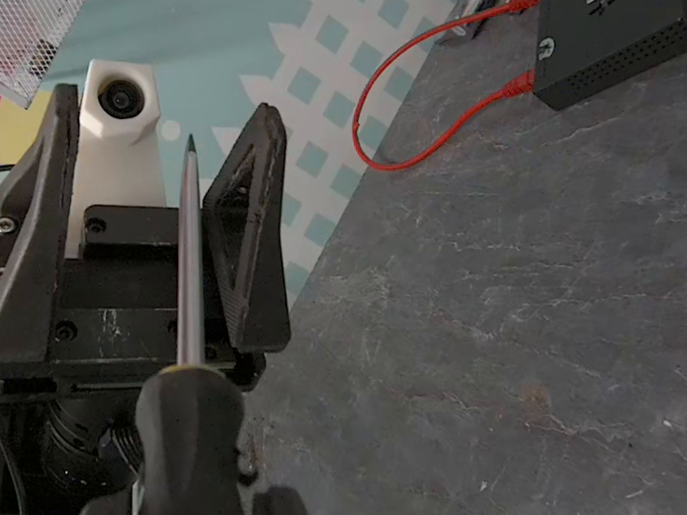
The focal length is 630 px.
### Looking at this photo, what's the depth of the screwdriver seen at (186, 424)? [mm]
Roughly 91 millimeters

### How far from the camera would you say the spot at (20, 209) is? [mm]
Roughly 201 millimeters

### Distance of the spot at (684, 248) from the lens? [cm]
Roughly 38.8 centimeters

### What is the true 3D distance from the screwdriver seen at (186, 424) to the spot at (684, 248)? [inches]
Roughly 14.0 inches

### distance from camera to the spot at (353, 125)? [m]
Roughly 0.681 meters

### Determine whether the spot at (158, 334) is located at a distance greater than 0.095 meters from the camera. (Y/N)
Y

